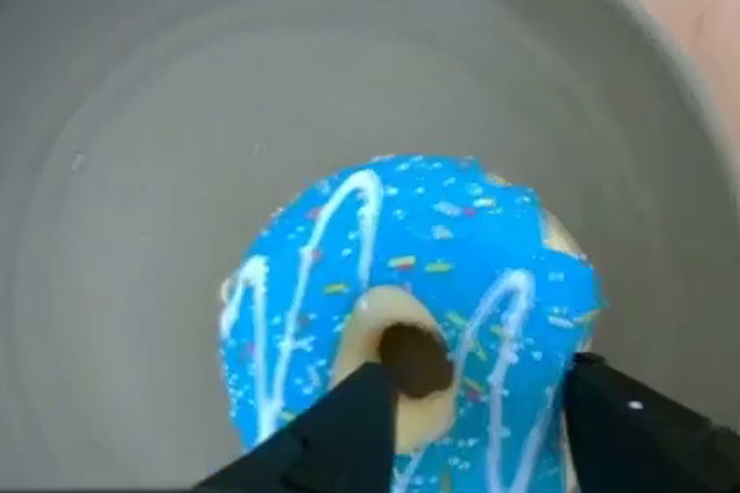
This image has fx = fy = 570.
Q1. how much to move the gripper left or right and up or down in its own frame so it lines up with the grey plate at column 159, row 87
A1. Left 7.7 centimeters, up 5.1 centimeters

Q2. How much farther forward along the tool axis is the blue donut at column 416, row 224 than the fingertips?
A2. ~0.6 centimeters

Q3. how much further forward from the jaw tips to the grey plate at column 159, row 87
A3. ~5.3 centimeters

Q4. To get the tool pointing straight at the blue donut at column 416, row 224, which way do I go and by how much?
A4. Left 1.2 centimeters, up 2.8 centimeters

